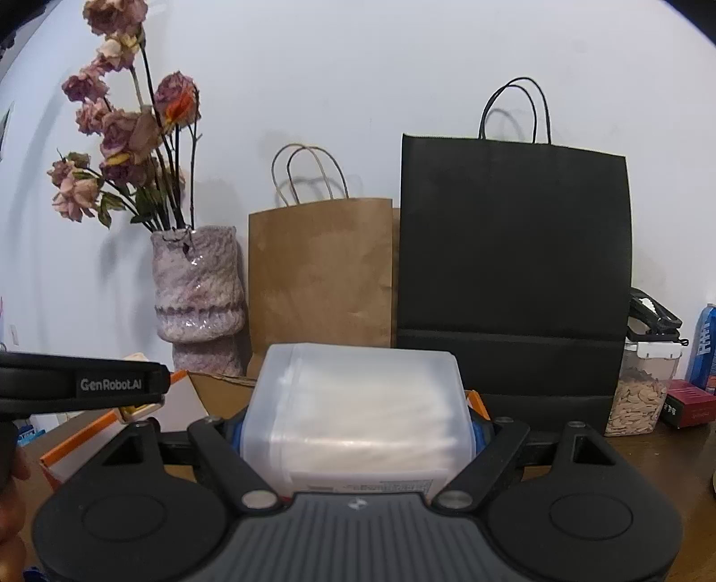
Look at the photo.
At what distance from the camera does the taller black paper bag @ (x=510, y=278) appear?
29.5 centimetres
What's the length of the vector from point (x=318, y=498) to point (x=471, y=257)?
28.8 centimetres
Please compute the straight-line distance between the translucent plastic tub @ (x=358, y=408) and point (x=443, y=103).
42.6 centimetres
